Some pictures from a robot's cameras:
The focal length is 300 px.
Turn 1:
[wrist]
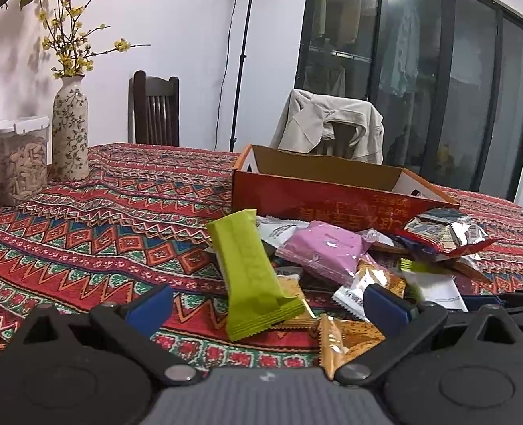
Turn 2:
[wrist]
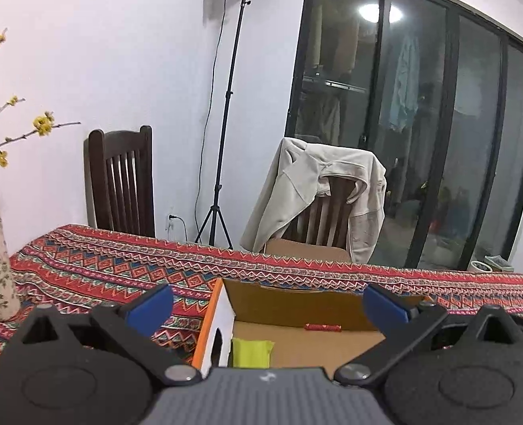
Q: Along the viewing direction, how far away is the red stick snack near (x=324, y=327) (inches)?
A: 16.5 inches
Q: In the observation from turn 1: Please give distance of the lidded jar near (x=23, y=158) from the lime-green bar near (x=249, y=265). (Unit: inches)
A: 15.3 inches
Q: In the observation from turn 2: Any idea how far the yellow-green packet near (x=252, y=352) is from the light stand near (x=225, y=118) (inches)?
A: 60.4 inches
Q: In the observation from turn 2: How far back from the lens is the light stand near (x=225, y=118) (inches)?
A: 66.0 inches
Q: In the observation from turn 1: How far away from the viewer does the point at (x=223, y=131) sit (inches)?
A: 75.3 inches
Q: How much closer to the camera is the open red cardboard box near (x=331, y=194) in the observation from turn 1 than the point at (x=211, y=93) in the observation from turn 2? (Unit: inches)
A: 45.7 inches
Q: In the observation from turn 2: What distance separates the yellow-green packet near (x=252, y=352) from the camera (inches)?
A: 13.2 inches
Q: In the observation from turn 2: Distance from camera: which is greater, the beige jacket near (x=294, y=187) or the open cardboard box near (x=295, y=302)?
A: the beige jacket
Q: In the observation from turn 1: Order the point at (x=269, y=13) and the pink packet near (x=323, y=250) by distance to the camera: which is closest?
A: the pink packet near (x=323, y=250)
